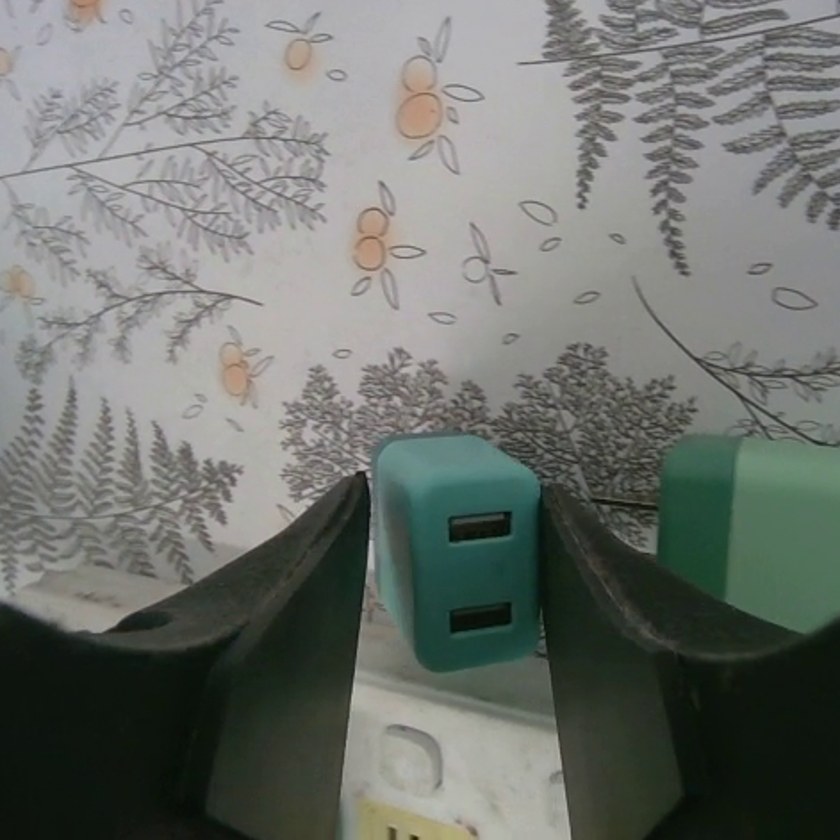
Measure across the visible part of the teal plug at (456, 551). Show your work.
Physical size ≈ 4.7 cm
Endpoints: (456, 436), (456, 669)
Size in the image = 669 − 436 = 233 px
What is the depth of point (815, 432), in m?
0.146
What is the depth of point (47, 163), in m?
0.241
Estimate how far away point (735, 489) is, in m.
0.128
